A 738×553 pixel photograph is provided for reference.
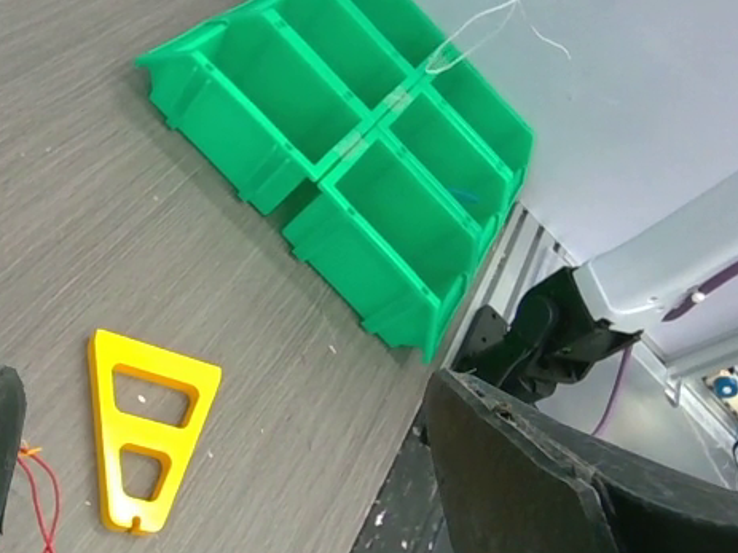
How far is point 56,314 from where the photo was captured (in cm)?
44.0

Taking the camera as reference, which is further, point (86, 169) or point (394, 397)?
point (394, 397)

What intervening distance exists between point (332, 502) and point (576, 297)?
0.853ft

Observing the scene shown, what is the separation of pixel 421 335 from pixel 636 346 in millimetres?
433

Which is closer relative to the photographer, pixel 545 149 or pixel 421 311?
pixel 421 311

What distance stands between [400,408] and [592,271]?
0.635 feet

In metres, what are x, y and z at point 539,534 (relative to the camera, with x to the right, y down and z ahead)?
(0.023, 0.036, 0.100)

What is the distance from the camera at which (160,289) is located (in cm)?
50.6

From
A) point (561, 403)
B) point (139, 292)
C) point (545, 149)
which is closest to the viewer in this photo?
point (139, 292)

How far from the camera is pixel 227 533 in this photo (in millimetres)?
451

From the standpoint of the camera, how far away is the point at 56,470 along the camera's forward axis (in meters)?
0.39

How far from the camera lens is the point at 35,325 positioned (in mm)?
427

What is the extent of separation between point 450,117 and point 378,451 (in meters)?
0.36

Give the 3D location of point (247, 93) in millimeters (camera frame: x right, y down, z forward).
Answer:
(-118, -178, 663)

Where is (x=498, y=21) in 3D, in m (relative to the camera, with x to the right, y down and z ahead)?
(0.139, -0.283, 0.809)

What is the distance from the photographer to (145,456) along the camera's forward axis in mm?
434

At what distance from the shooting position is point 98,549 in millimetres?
389

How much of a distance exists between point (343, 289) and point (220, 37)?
26.0 centimetres

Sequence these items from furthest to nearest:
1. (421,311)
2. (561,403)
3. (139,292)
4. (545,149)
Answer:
(545,149), (561,403), (421,311), (139,292)

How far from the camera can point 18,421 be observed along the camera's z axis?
0.427 feet

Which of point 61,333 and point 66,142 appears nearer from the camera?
point 61,333

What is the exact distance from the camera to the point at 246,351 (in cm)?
53.1

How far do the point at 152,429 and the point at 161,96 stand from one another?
0.964 feet
